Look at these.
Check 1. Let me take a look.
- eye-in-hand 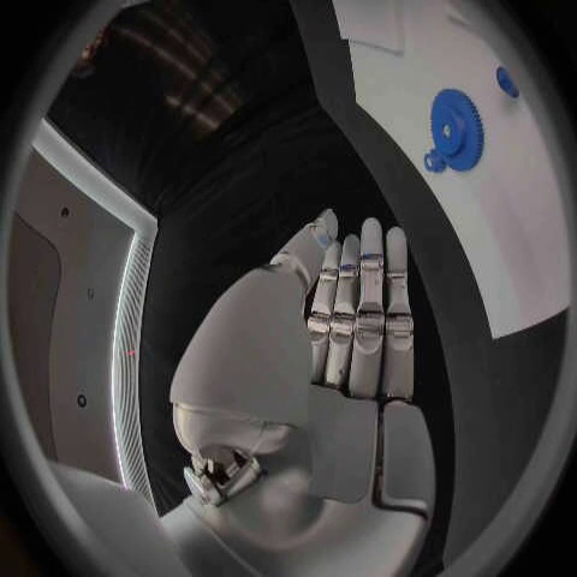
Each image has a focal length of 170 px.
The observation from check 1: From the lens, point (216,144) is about 0.944 m away.
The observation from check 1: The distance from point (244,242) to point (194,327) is 0.478 m.
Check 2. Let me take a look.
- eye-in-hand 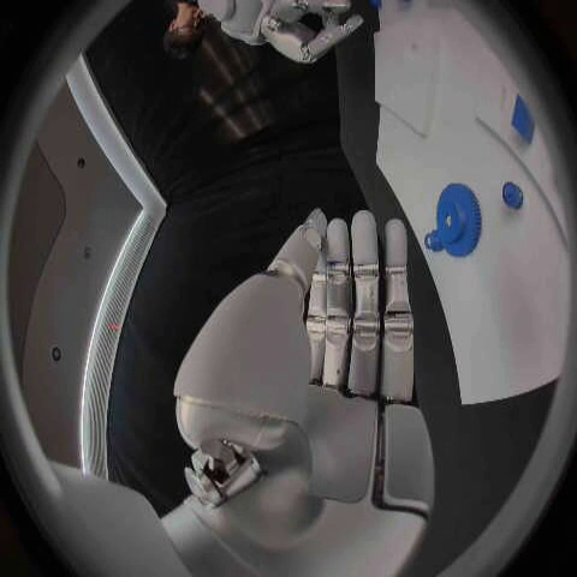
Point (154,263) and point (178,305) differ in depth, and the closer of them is point (178,305).
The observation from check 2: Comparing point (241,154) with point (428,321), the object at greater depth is point (241,154).
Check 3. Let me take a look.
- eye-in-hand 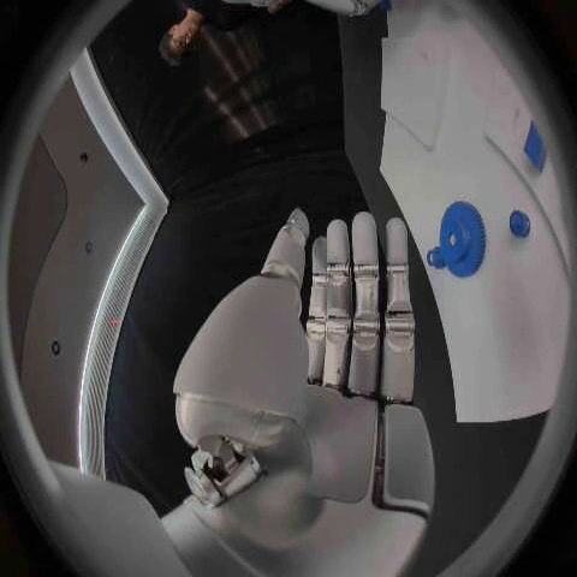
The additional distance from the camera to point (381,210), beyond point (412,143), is 0.181 m.
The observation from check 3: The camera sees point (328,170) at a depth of 0.923 m.
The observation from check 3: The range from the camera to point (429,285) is 0.190 m.
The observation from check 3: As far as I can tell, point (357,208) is 0.769 m from the camera.
